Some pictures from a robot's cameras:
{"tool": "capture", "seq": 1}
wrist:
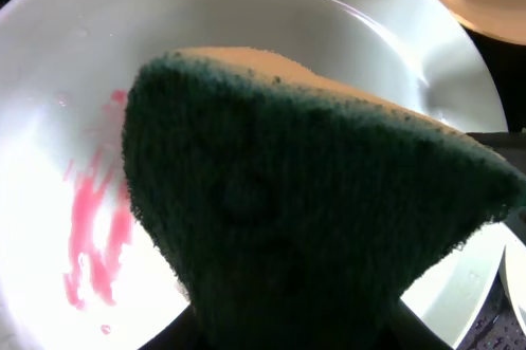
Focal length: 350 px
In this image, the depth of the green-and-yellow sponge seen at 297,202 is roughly 5.3 centimeters.
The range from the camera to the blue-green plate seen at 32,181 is 10.5 centimeters.
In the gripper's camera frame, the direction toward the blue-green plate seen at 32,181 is up.
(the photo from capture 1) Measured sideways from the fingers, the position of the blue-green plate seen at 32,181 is 8.2 centimeters to the left.
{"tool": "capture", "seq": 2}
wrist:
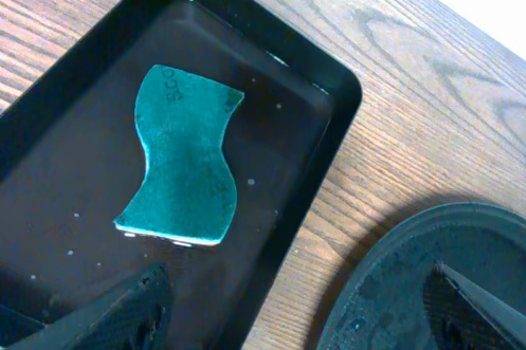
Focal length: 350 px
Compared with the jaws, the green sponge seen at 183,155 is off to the left.
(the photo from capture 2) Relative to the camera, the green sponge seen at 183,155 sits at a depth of 23.1 centimeters.
